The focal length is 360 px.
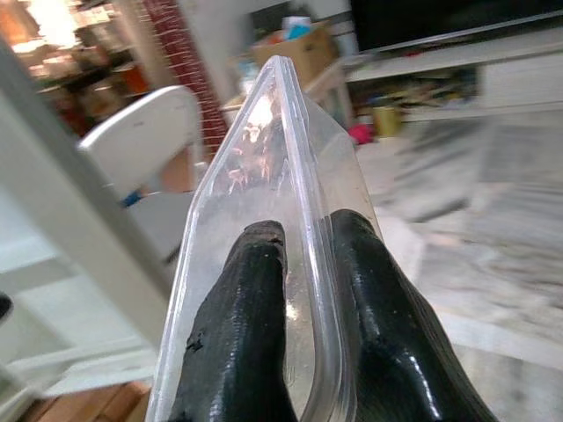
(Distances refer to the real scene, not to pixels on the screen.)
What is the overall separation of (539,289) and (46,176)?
42.63 inches

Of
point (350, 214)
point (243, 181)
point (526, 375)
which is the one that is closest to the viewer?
point (350, 214)

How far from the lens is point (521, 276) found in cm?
92.3

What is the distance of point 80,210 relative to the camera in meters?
0.556

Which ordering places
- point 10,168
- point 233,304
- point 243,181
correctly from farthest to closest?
point 10,168, point 243,181, point 233,304

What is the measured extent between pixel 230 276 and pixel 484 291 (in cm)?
103.1

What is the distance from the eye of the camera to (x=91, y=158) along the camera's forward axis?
24.89 inches

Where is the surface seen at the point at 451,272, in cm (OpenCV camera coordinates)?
(48.0, 18.2, 100.3)

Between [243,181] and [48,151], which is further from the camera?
[48,151]

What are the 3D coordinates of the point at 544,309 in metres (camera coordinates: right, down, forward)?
(0.631, 0.243, 0.849)

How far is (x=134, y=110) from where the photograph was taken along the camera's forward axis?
2.274 feet

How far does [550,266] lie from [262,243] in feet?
3.623

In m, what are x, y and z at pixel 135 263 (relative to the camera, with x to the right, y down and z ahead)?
(-0.262, 0.100, 0.637)

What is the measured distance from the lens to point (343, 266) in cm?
7.4

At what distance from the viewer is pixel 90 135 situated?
63.1cm

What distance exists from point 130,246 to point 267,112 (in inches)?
21.59

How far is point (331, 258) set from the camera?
0.084 m

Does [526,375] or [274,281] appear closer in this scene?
[274,281]

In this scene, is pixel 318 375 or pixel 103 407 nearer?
pixel 318 375

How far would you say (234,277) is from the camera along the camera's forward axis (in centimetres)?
6.8

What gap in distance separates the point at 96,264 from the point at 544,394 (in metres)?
0.924

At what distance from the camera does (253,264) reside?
0.070 metres
